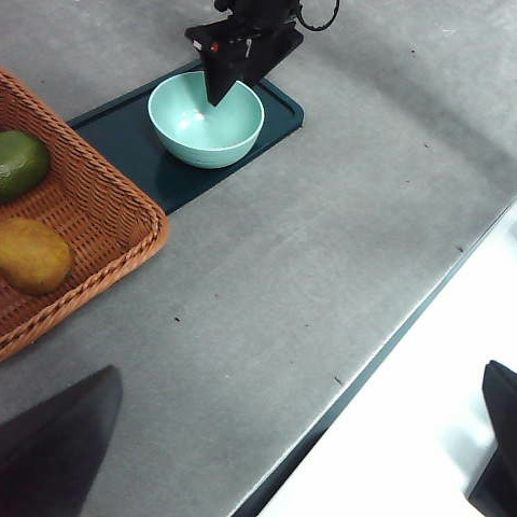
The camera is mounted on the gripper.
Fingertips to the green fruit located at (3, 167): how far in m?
0.431 m

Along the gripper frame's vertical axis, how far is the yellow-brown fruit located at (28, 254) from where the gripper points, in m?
down 0.066 m

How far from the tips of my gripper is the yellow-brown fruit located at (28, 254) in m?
0.359 m

